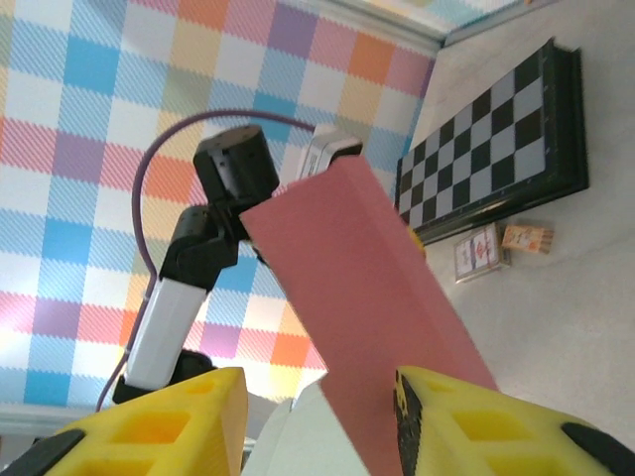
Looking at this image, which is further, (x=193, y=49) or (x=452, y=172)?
(x=193, y=49)

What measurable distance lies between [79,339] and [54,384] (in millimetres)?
124

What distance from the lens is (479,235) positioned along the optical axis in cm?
53.0

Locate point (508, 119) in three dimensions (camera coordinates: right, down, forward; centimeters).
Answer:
(24.7, -15.2, 48.9)

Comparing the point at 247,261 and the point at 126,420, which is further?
the point at 247,261

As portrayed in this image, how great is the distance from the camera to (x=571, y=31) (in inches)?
18.61

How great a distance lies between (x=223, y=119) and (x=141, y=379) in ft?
1.72

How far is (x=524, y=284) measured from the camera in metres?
0.47

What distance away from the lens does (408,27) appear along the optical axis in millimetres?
800

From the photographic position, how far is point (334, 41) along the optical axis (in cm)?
80.3

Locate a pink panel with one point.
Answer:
[367, 297]

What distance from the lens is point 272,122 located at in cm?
81.8

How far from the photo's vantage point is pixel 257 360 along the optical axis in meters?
0.95

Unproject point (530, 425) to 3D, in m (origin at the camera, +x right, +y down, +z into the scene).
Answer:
(0.036, 0.031, 0.063)

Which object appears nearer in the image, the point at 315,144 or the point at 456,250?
the point at 315,144

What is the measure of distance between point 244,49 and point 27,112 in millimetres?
427

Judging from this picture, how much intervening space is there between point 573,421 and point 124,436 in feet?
0.25

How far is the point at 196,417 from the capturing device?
0.223 ft
